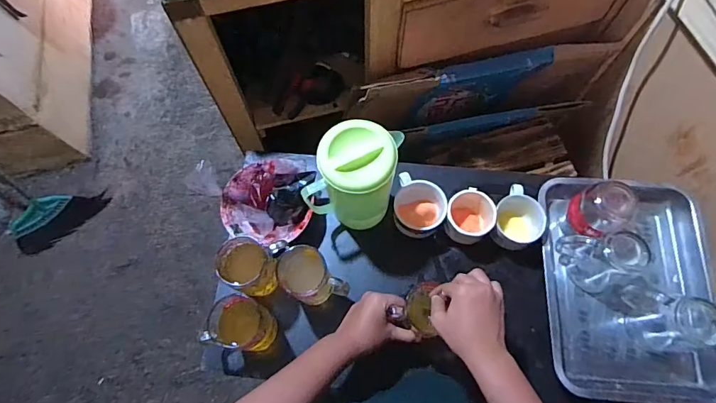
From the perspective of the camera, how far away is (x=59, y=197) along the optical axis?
1591mm

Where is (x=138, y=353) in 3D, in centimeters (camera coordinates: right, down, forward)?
(-74.2, 51.5, 145.5)

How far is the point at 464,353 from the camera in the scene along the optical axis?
0.495 metres

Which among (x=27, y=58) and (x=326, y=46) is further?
(x=27, y=58)

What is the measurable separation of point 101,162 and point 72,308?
566 millimetres

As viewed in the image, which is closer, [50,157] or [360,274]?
[360,274]

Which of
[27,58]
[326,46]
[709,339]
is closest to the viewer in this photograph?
[709,339]

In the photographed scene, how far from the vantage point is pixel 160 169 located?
169.0 centimetres

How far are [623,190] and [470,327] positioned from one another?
13.93 inches

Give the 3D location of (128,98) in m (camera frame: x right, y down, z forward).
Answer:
(-0.975, -0.439, 1.830)

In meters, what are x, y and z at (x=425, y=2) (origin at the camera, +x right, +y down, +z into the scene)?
(0.108, -0.319, 0.689)

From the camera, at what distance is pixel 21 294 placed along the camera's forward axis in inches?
62.20

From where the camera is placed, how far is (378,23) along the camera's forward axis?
2.293 ft

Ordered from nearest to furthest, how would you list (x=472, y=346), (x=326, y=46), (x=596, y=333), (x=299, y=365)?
(x=472, y=346)
(x=299, y=365)
(x=596, y=333)
(x=326, y=46)

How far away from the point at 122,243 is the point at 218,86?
3.595 ft

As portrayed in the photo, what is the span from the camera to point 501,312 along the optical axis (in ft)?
1.726

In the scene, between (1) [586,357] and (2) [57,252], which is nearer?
(1) [586,357]

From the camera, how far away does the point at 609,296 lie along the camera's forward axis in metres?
0.718

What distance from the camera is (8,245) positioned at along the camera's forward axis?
63.44 inches

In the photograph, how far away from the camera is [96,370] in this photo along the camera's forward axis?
143.7 centimetres

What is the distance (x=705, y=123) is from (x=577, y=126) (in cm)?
30.4

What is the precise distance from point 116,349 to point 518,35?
1.528 metres

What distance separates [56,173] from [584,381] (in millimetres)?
1851
